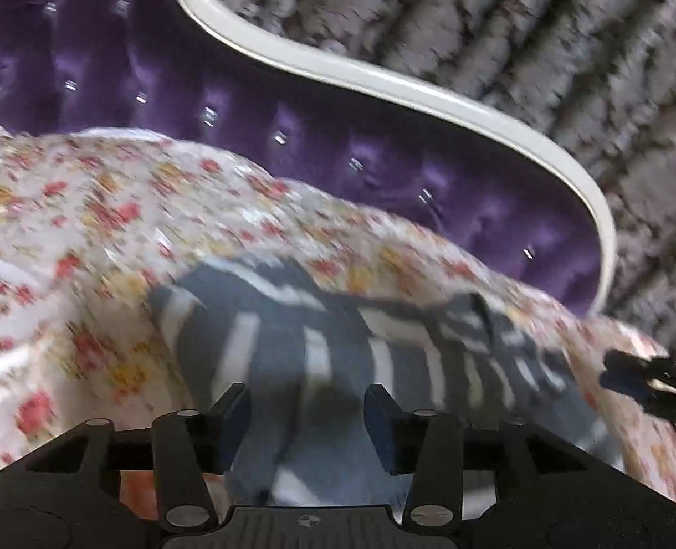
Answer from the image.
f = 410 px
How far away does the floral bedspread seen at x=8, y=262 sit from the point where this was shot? 20.5 cm
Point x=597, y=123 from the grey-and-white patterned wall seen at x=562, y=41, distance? 16.9 cm
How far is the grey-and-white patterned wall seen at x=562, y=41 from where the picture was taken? 38.6 cm
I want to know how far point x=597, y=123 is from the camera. 49.7 cm
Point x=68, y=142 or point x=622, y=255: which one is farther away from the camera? Point x=622, y=255
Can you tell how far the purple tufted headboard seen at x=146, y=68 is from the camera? 41.4 cm
